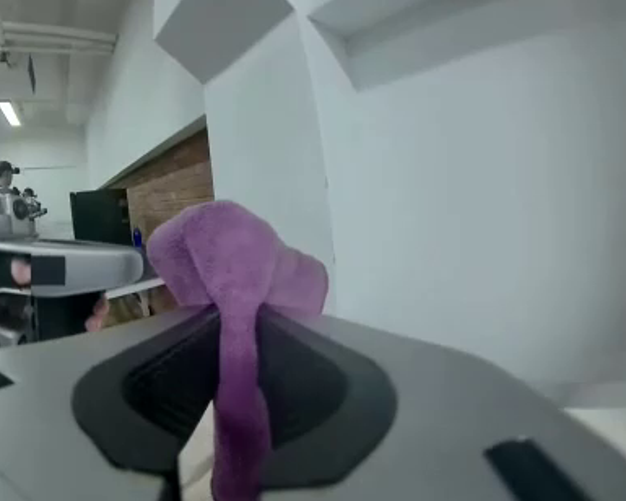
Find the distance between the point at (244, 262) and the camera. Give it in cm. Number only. 10.5
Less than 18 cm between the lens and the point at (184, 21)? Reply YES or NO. NO
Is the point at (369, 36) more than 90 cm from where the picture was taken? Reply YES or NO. NO
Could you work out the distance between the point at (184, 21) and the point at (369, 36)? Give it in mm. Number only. 469
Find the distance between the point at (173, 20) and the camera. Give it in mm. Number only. 371
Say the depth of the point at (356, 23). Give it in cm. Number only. 42.4
